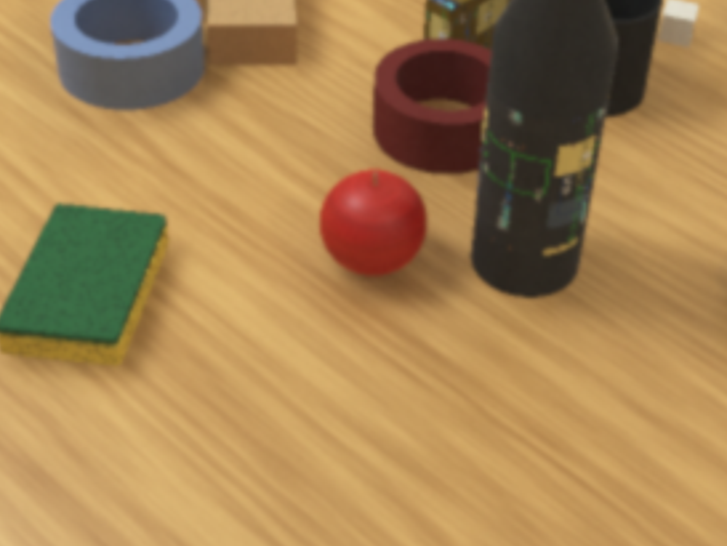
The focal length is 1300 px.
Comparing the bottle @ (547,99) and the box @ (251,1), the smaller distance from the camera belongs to the bottle.
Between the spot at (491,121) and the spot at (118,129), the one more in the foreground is the spot at (491,121).
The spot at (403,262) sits eighty-six centimetres from the camera.
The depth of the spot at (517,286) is eighty-six centimetres.
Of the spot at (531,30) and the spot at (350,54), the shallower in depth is the spot at (531,30).
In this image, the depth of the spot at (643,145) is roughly ninety-nine centimetres.
